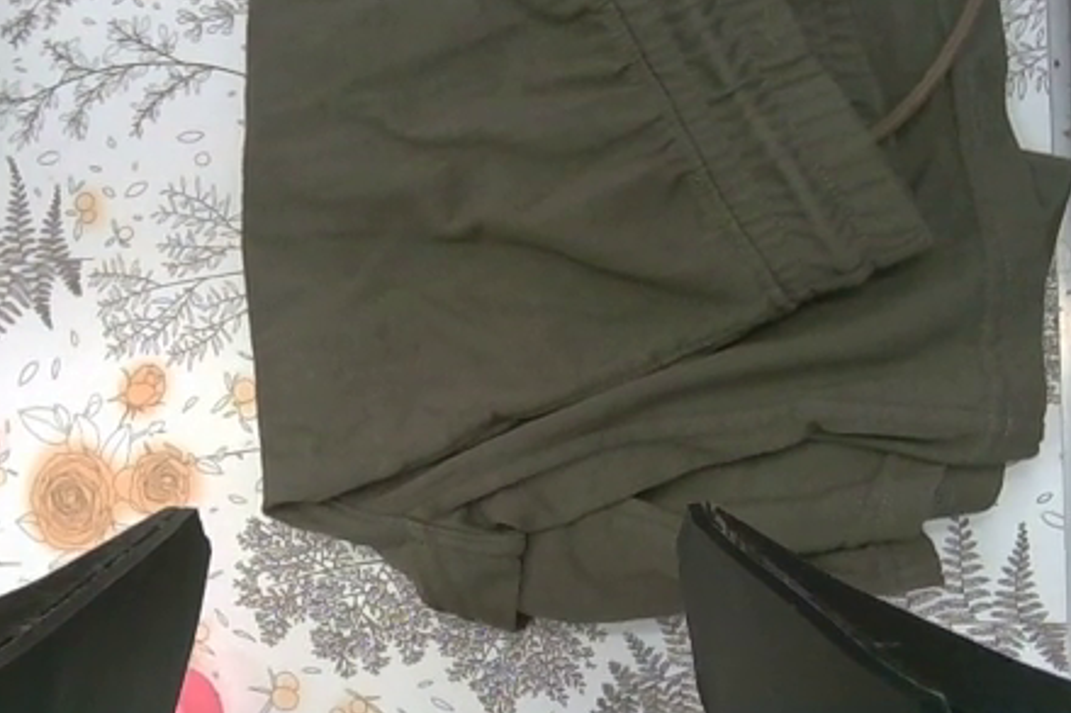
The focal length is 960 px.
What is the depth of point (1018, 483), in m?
0.31
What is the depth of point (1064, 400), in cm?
33.2
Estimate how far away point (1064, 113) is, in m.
0.33
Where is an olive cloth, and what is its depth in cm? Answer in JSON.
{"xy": [597, 266], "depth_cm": 32.1}
